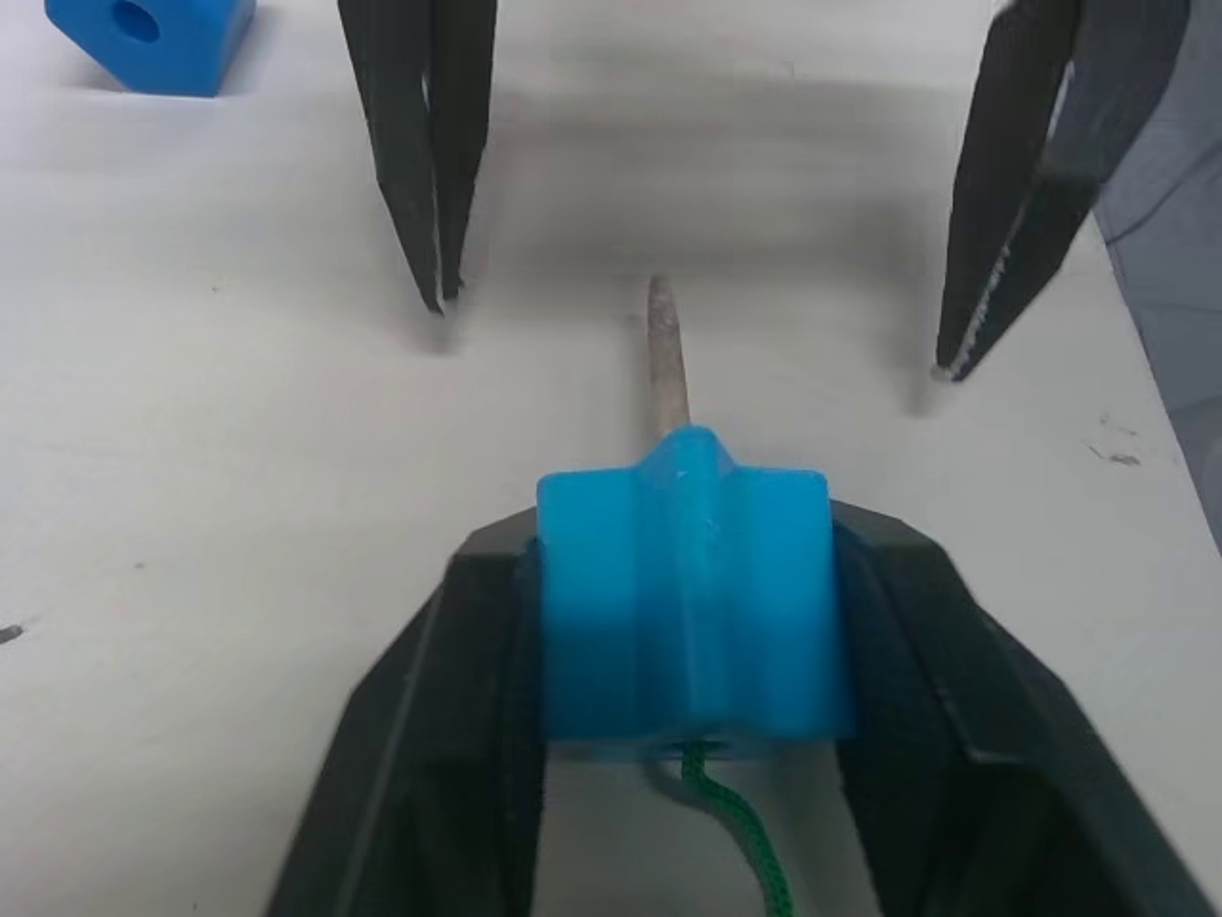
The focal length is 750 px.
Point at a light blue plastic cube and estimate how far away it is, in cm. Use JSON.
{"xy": [688, 612], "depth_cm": 7.1}
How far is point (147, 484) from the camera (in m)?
0.11
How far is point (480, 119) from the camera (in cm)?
11.4
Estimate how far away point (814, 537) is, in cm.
8.0
